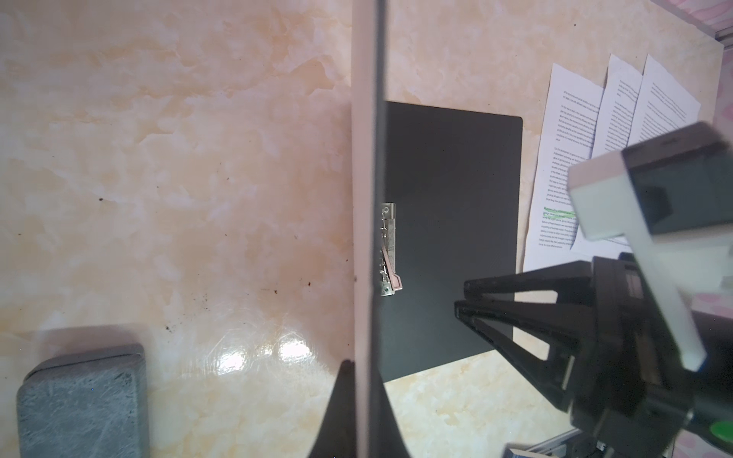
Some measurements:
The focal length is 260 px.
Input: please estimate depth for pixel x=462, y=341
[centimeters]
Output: I'd estimate 35.1 cm.
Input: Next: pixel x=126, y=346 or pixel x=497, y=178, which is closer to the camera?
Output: The nearer one is pixel x=126, y=346.
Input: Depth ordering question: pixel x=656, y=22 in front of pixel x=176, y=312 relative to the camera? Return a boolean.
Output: false
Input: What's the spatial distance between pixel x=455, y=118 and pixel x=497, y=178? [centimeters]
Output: About 9.8 cm, straight-line.
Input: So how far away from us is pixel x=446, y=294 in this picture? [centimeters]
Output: Pixel x=446, y=294 sits about 33.3 cm away.
